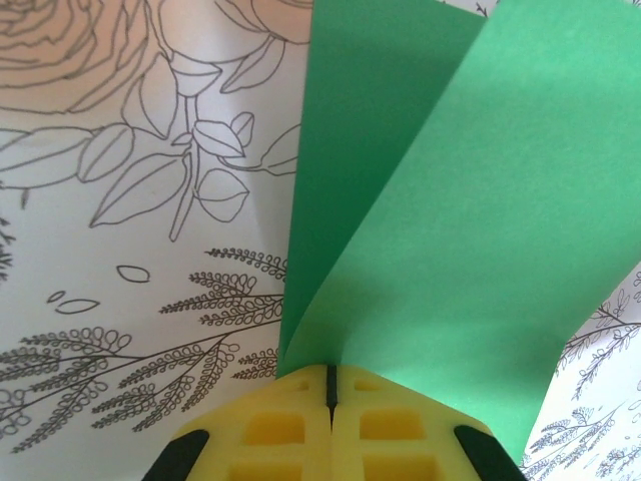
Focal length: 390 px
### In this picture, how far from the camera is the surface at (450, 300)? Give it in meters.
about 0.100m

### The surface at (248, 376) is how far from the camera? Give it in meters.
about 0.085m

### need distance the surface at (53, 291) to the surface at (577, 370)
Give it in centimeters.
about 17.1cm

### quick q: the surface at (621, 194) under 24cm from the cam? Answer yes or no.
yes

